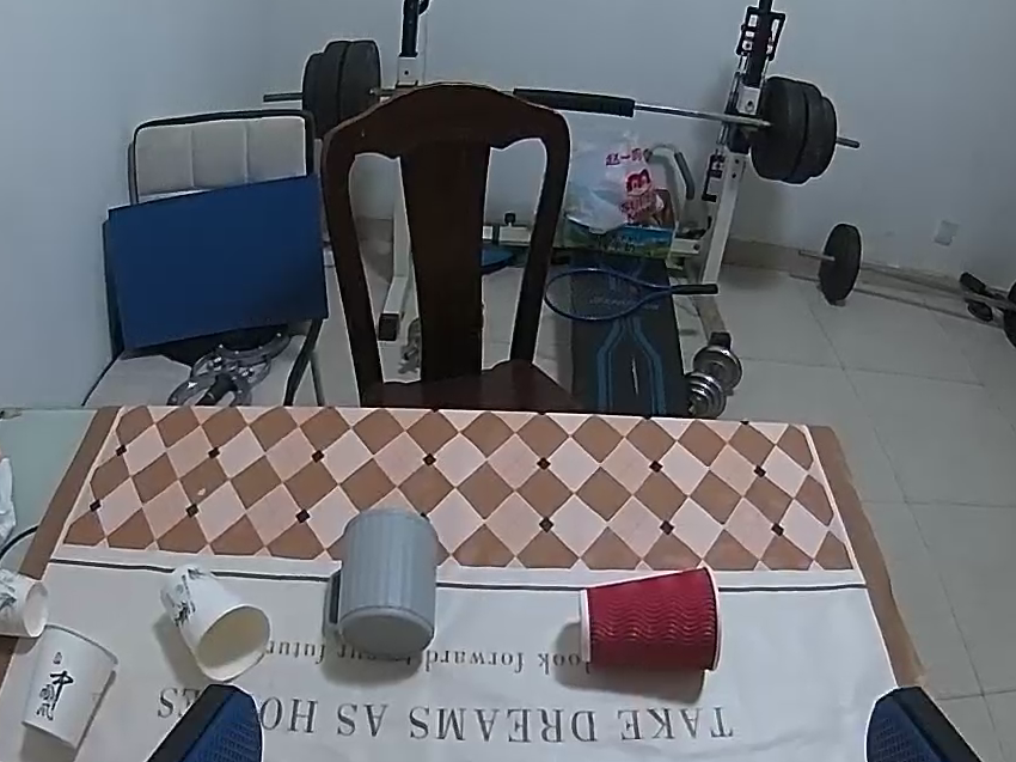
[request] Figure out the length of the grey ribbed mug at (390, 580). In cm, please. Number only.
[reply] 13.3
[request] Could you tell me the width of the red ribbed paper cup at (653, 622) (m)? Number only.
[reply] 0.112
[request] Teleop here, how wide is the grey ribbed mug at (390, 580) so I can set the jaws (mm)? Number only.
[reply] 86
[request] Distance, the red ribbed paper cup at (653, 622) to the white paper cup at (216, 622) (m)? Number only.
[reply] 0.358
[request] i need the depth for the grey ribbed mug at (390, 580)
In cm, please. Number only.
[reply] 58.8
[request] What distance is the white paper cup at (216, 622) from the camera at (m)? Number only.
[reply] 0.548
